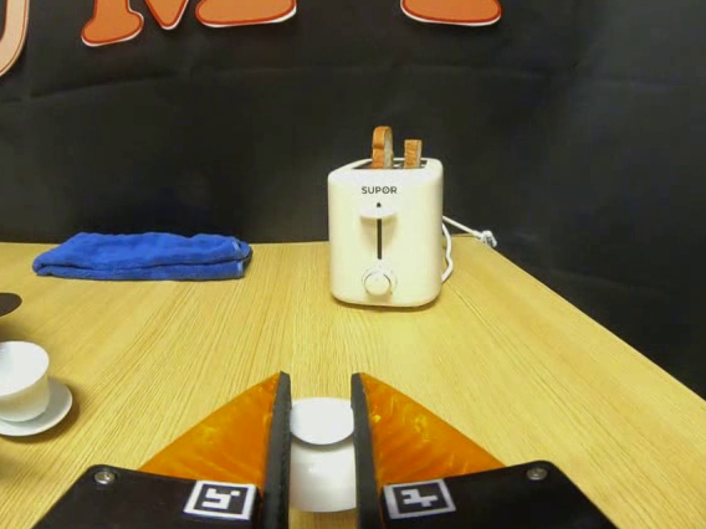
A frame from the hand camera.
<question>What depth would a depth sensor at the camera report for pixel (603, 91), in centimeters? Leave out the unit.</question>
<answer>50.4</answer>
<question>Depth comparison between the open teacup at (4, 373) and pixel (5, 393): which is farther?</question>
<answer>open teacup at (4, 373)</answer>
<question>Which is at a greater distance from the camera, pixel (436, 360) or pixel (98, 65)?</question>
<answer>pixel (98, 65)</answer>
